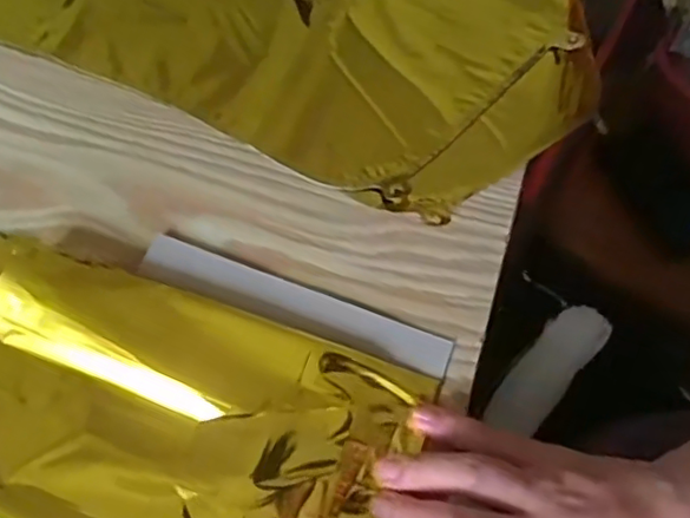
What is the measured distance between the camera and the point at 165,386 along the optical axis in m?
0.32

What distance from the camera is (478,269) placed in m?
0.36

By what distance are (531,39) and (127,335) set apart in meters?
0.30

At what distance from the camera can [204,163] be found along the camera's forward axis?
0.38 metres

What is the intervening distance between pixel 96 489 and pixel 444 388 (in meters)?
0.17

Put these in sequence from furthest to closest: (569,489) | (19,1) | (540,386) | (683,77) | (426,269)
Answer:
1. (683,77)
2. (540,386)
3. (19,1)
4. (426,269)
5. (569,489)

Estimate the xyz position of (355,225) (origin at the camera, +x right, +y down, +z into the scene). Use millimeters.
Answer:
(5, -18, 371)

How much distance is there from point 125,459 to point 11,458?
52 mm

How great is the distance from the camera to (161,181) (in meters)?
0.38

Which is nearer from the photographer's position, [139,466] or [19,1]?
[139,466]

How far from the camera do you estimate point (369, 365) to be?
0.34 m

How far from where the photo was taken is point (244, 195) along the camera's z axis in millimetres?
377

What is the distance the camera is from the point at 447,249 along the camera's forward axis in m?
0.37

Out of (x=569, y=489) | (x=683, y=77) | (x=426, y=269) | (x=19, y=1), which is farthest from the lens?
(x=683, y=77)

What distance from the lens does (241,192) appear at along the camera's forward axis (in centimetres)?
37.7

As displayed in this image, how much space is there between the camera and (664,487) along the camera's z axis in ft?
0.94

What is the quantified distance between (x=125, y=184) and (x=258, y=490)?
18.3 cm

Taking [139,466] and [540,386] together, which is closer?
[139,466]

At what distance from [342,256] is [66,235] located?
152 mm

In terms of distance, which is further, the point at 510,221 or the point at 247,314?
the point at 510,221

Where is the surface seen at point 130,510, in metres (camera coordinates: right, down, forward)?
(-0.097, 0.112, 0.300)

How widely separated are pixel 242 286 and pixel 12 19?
245 millimetres

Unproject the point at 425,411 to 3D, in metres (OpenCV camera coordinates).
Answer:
(0.037, 0.071, 0.324)
